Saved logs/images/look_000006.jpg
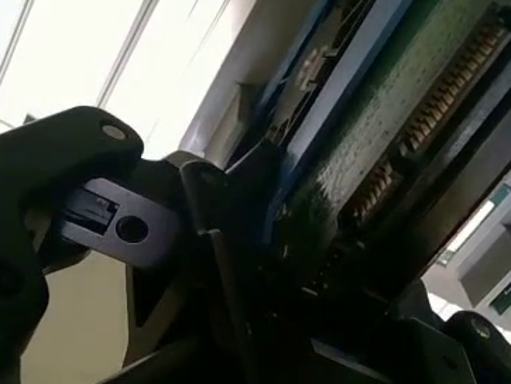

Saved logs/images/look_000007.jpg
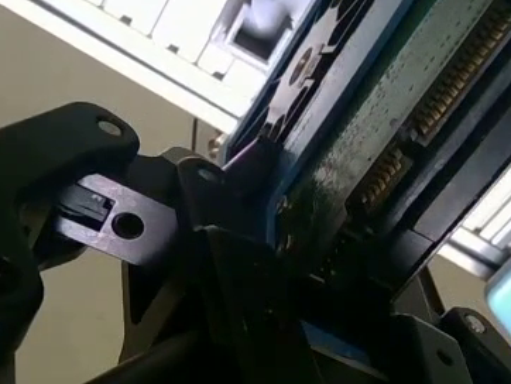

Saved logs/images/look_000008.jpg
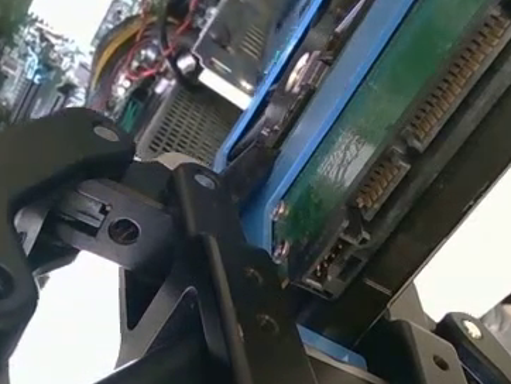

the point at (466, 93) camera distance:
9.6 centimetres
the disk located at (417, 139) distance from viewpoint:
10.0 centimetres
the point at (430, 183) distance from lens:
10.2 centimetres
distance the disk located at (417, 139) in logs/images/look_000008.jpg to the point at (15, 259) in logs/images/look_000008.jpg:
6.9 centimetres
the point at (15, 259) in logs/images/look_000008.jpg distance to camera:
7.4 centimetres
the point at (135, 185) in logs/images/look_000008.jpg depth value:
11.3 centimetres
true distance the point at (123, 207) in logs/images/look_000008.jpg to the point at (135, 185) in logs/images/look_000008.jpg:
0.8 centimetres
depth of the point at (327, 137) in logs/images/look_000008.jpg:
12.4 centimetres
